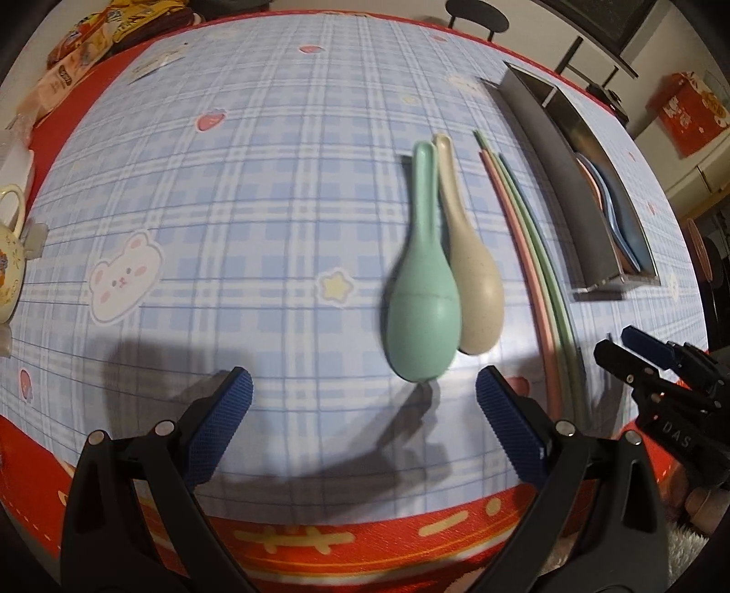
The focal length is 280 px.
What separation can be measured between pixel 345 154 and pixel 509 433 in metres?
0.181

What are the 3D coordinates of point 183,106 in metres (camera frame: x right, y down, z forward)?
(-0.166, -0.170, 0.174)

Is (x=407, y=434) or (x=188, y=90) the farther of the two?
(x=188, y=90)

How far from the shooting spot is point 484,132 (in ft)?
0.693

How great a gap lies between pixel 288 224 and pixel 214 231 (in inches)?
1.74

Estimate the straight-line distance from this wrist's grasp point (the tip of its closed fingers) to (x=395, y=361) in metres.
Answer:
0.015

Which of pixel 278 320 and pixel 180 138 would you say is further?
pixel 180 138

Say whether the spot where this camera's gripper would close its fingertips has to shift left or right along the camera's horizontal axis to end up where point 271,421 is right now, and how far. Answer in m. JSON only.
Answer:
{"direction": "left", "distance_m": 0.044}

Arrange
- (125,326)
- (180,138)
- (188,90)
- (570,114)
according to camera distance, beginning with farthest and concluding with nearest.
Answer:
(570,114) → (188,90) → (180,138) → (125,326)

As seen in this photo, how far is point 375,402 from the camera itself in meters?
0.128

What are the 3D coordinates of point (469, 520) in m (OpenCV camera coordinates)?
(0.059, 0.129, 0.112)

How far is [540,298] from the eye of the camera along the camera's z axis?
15.6 cm

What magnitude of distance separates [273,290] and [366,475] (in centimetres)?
10.3

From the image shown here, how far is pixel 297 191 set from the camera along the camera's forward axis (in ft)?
0.520

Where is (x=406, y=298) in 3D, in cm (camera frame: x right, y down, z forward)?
(1.9, 0.3, 13.0)

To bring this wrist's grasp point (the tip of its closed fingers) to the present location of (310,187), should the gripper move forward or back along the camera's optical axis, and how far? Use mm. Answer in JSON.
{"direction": "forward", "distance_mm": 30}

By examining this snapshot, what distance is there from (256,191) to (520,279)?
0.176 m

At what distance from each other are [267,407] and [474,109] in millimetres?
302

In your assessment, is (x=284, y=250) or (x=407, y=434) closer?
(x=407, y=434)

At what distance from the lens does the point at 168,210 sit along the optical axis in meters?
0.142

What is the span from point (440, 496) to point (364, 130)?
0.242 meters

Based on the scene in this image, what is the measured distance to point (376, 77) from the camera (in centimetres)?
21.6

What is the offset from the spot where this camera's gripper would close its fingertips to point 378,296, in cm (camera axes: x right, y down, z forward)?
(0.7, -3.3, 1.5)

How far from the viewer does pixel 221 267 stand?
137 mm

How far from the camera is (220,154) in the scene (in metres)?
0.160

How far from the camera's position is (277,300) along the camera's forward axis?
0.449 ft

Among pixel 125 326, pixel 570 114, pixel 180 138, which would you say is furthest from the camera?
pixel 570 114
